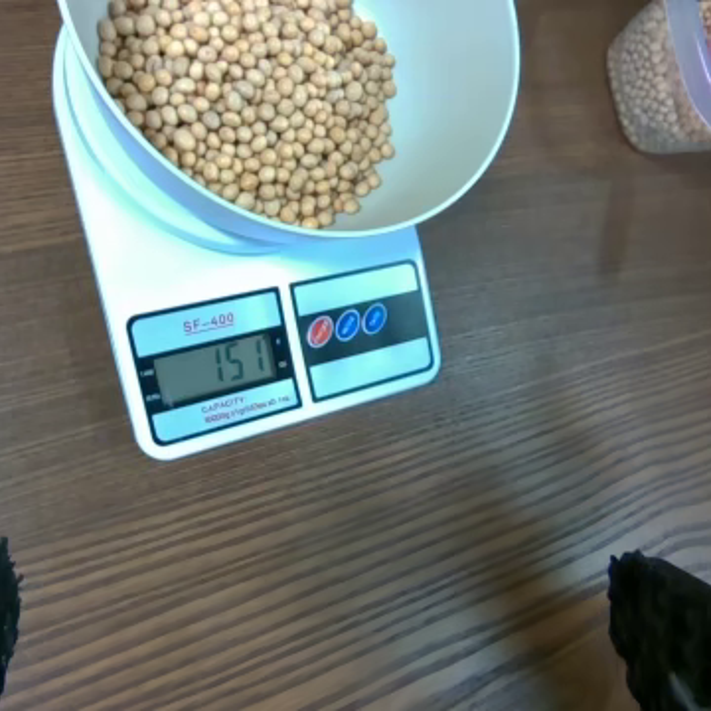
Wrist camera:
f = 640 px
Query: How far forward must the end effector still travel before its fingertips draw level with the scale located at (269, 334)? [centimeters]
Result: In the gripper's forward direction, the gap from the tips to the scale located at (269, 334) measures 19.0 cm.
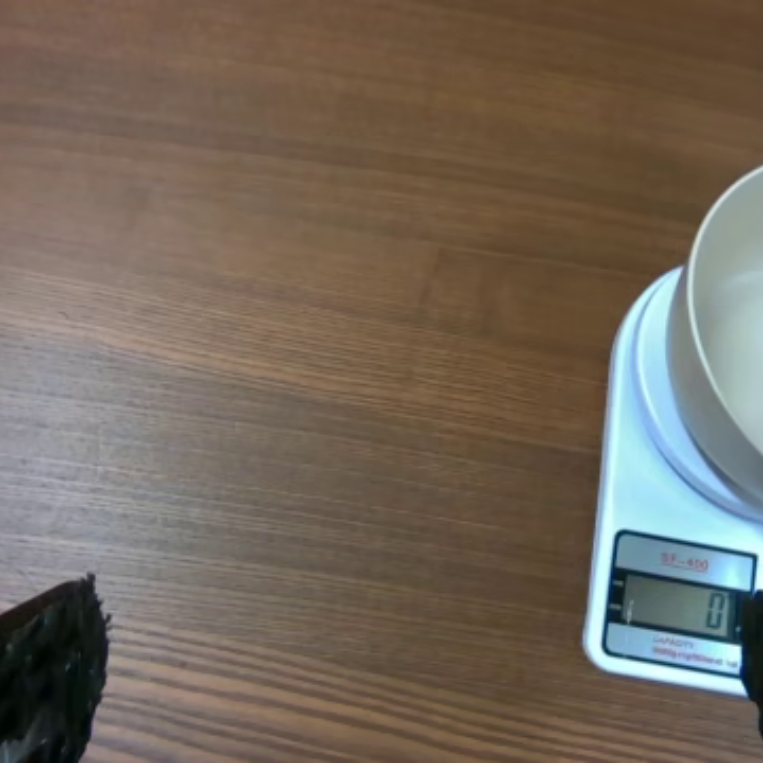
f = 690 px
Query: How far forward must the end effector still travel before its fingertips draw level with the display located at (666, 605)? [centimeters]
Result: In the gripper's forward direction, the gap from the tips to the display located at (666, 605) measures 16.2 cm.
